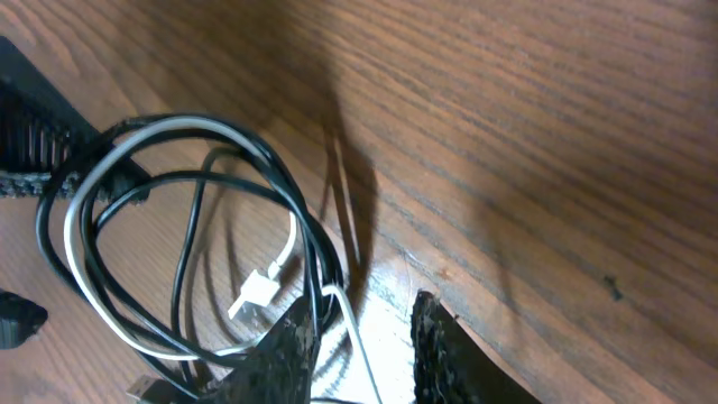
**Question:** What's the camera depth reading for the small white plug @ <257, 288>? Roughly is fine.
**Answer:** 19 centimeters

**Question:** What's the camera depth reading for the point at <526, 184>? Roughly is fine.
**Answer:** 15 centimeters

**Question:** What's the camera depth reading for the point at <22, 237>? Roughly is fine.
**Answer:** 27 centimeters

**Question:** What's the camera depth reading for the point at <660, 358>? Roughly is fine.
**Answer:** 13 centimeters

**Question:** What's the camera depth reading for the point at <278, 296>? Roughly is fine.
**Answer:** 19 centimeters

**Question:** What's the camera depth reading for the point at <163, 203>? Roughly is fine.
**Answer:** 22 centimeters

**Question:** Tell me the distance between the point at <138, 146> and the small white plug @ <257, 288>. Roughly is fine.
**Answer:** 9 centimeters

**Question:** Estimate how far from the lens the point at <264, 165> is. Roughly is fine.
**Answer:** 15 centimeters

